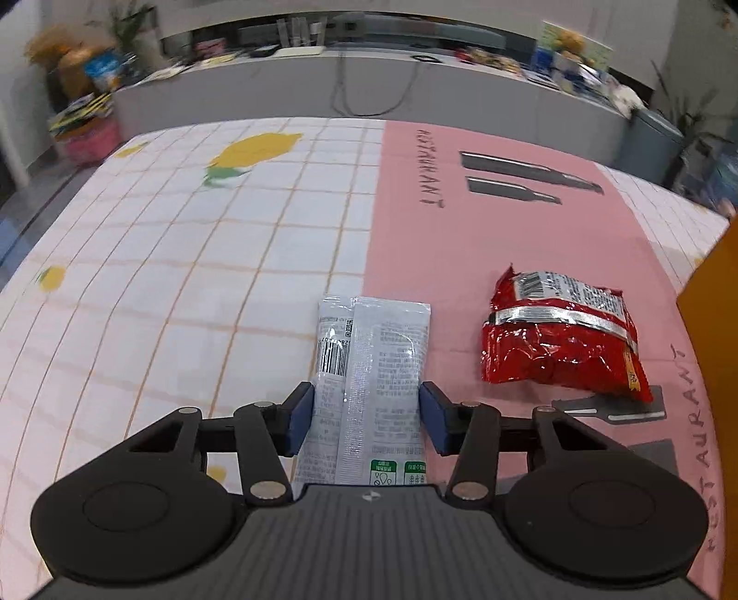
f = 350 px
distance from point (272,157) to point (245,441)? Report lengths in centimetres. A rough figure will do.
30 centimetres.
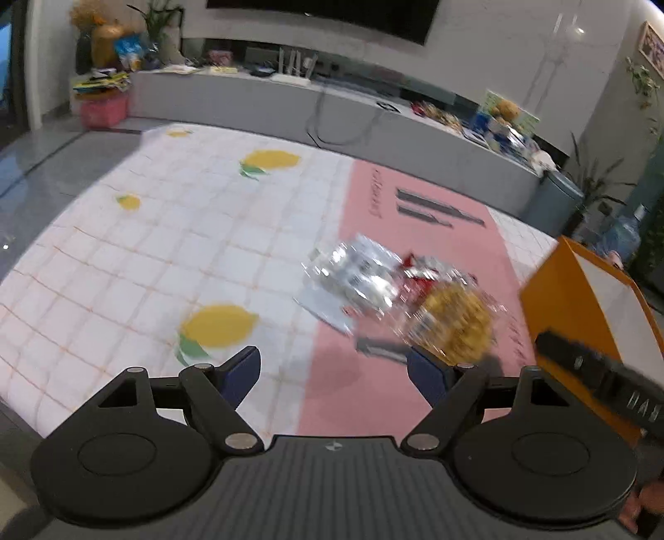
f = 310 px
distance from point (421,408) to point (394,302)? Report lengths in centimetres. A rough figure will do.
11 centimetres.
